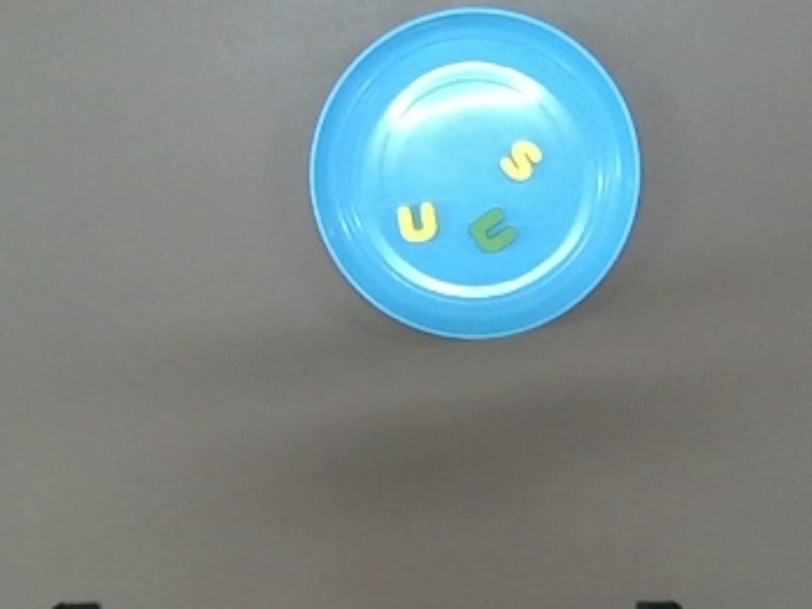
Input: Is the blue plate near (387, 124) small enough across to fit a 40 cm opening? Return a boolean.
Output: True
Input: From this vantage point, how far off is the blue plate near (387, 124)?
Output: 55.3 cm.
